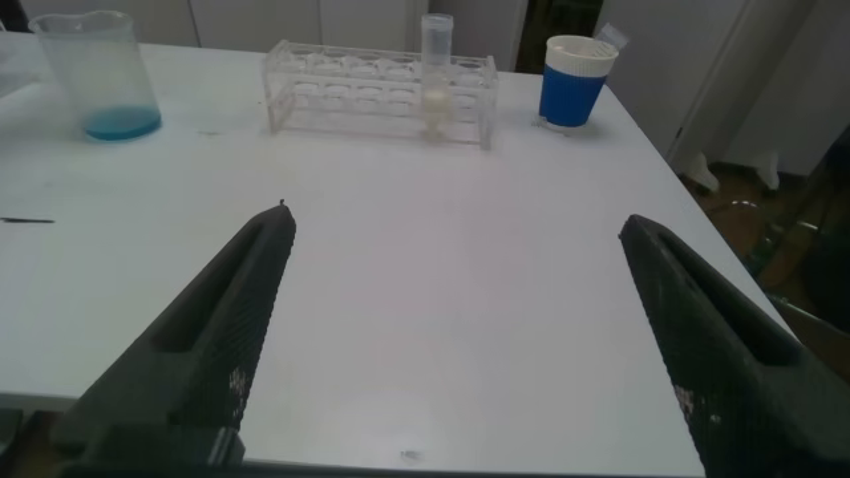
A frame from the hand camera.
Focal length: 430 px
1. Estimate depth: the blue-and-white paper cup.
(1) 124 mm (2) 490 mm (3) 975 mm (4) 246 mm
(2)
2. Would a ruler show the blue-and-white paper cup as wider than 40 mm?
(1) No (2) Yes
(2)
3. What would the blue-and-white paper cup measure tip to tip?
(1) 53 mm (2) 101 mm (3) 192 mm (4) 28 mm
(2)
